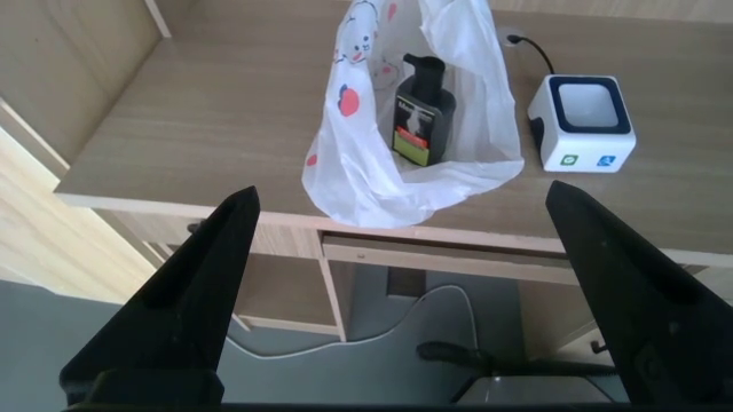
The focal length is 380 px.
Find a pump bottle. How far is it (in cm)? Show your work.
Position in the image: (418, 109)
Opposite edges: (394, 104), (453, 117)
Apparent span = sqrt((453 - 394)^2 + (117 - 104)^2) = 60 px
Real span: about 6.7 cm
Depth = focal length * real span / apparent span = 380 * 6.7 / 60 = 42.4 cm
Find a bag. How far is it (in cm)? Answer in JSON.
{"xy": [367, 172], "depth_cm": 36.6}
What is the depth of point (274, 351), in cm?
105.6
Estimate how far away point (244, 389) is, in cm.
100.5
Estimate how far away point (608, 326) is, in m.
0.099
